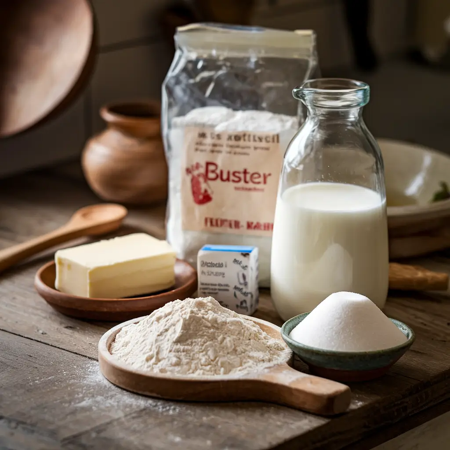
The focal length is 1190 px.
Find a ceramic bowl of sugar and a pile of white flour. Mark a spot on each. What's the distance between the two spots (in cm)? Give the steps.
Ceramic bowl of sugar: pixel (348, 338), depth ≈ 96.9 cm
Pile of white flour: pixel (197, 341), depth ≈ 98.2 cm
Offset across the image ≈ 12.3 cm
Depth offset = 98.2 - 96.9 = 1.3 cm
Total distance = √(offset across the image² + depth offset²) = √(12.3² + 1.3²) = 12.4 cm
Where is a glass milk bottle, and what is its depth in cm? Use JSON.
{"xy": [330, 204], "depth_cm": 107.4}
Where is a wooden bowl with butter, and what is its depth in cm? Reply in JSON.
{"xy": [114, 303], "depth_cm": 110.1}
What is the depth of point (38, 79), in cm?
152.6
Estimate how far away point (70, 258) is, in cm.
113.2
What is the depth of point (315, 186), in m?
1.094
